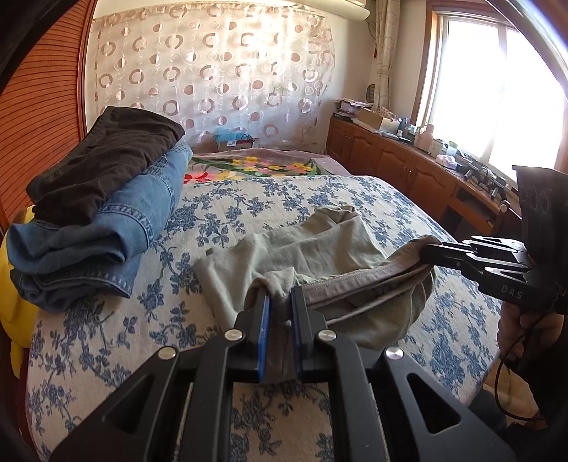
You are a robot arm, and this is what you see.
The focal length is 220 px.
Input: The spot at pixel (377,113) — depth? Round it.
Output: 158 centimetres
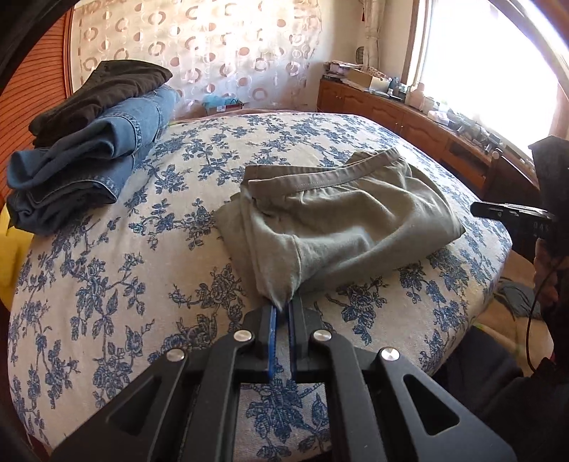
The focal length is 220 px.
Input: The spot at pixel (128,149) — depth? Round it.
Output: 15 centimetres
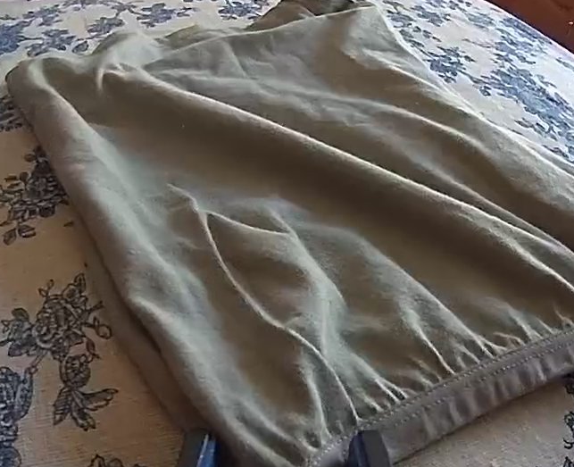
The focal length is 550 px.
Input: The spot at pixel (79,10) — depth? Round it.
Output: 36 centimetres
